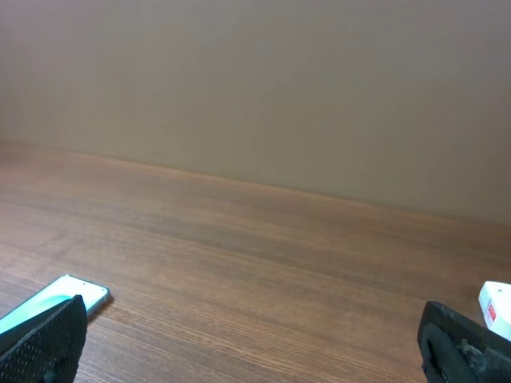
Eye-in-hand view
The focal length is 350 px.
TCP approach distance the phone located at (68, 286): 8.6 inches
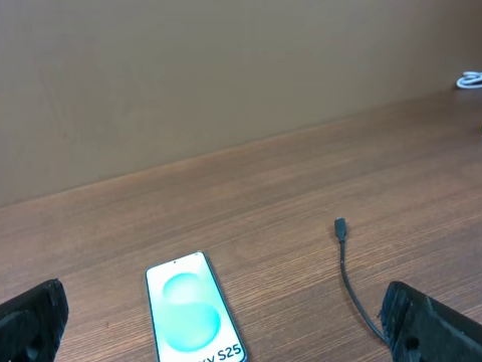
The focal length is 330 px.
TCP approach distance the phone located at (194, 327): 5.2 inches
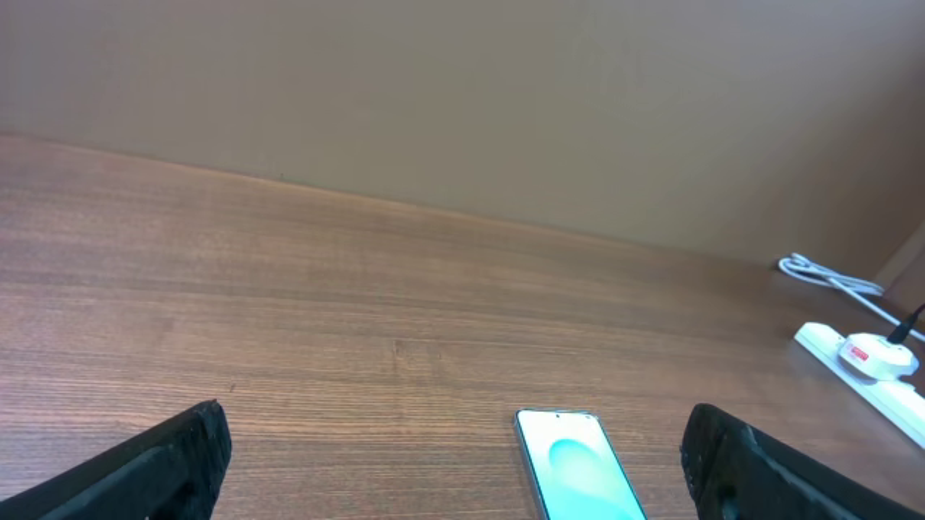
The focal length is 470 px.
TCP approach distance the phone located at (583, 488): 5.3 inches
